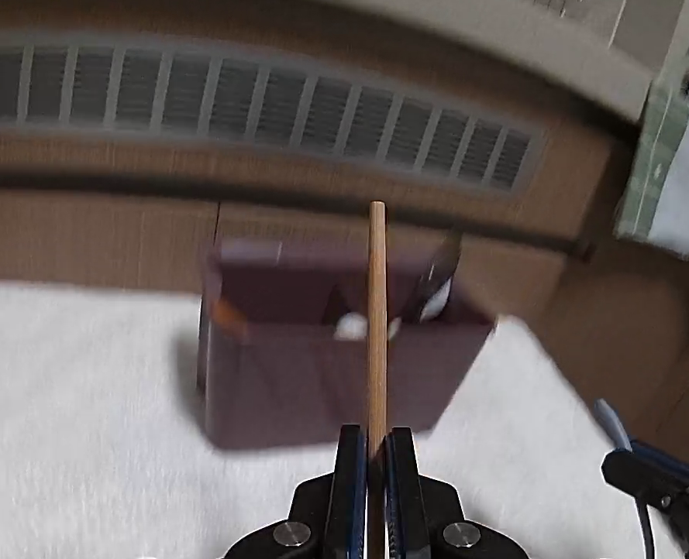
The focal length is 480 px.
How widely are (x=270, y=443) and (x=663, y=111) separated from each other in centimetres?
50.3

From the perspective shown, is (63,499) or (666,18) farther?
(666,18)

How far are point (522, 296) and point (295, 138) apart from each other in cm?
33.1

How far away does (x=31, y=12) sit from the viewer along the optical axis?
0.836 feet

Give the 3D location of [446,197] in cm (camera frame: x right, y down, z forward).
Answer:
(9.6, -7.9, 44.1)

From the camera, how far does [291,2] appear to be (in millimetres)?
313

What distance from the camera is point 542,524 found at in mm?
292

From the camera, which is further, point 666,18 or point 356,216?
point 666,18

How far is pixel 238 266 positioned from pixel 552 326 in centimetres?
45.1

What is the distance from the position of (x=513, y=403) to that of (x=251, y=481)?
0.251m

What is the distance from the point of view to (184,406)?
31.2cm

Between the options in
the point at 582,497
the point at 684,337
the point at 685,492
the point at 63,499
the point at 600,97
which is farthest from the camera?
the point at 684,337

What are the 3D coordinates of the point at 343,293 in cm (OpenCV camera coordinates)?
(-0.1, 0.9, 33.1)

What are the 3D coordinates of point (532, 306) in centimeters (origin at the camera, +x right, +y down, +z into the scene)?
(23.0, 3.1, 55.3)

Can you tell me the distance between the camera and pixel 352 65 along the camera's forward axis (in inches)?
13.86

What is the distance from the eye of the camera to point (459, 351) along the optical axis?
0.996 feet

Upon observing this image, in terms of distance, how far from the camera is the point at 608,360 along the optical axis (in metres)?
0.670

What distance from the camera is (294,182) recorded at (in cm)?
39.3

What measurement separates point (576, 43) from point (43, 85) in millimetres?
443

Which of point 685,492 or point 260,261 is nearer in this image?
point 685,492

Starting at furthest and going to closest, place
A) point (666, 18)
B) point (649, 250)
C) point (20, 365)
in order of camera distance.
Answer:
point (666, 18) > point (649, 250) > point (20, 365)

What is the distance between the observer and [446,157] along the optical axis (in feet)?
1.367

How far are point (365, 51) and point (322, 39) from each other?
0.036 metres
